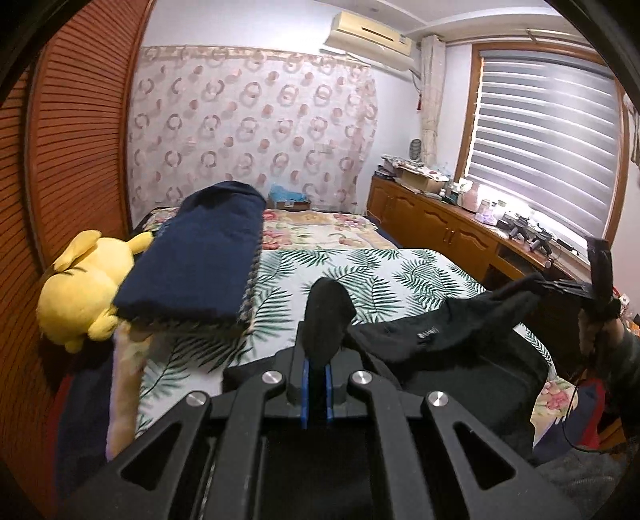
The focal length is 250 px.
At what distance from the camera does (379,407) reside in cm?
6.1

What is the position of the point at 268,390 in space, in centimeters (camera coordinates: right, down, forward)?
(-1.5, 4.0, 7.0)

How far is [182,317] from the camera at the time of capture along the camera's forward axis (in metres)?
0.234

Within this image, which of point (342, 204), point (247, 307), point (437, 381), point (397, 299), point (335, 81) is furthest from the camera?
point (342, 204)

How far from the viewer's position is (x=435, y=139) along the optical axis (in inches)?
77.48

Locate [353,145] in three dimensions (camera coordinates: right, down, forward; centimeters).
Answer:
(34.5, -115.8, 214.1)

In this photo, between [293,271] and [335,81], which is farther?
[335,81]

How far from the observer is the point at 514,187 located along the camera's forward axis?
1.370 m

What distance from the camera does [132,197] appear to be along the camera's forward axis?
1.690 m

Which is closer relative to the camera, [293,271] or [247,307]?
[247,307]

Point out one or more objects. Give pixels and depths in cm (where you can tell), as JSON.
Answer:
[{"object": "yellow plush toy", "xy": [80, 288]}, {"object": "cluttered wooden cabinet", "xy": [440, 216], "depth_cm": 163.6}, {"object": "folded navy blanket", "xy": [200, 260], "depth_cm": 28.7}, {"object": "black garment", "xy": [460, 352]}]

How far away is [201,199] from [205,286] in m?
0.197

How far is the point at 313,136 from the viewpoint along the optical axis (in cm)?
201.6

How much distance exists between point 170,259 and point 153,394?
169 millimetres

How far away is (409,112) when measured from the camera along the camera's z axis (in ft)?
7.004

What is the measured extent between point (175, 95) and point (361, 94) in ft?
5.546

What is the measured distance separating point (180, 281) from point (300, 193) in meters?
2.053

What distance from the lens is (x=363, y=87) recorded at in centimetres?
186.5
